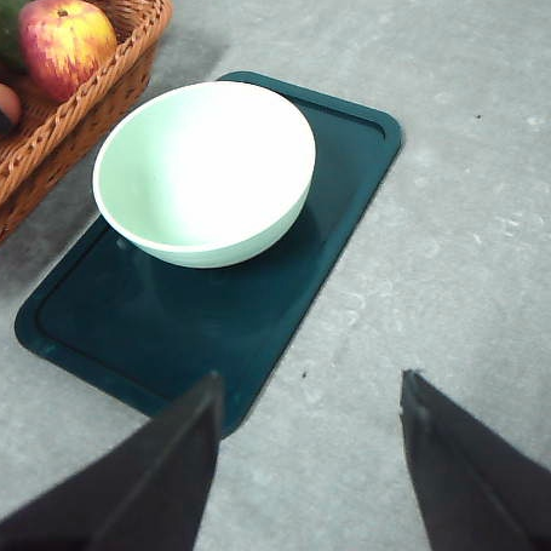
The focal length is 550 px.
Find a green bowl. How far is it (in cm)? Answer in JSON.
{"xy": [204, 170], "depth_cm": 38.1}
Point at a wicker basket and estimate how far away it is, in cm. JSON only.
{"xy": [70, 128], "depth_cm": 36.2}
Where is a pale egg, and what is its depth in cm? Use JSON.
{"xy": [3, 97], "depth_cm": 39.9}
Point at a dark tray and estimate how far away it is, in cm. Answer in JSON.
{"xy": [323, 248], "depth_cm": 35.8}
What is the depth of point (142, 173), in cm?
35.7
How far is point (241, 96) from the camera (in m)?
0.36
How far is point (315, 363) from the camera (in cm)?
32.2
